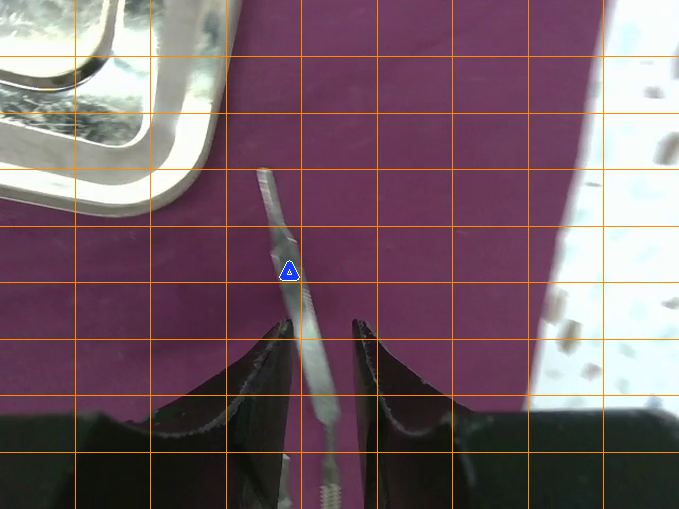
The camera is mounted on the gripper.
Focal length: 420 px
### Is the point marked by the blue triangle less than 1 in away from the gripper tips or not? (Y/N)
N.

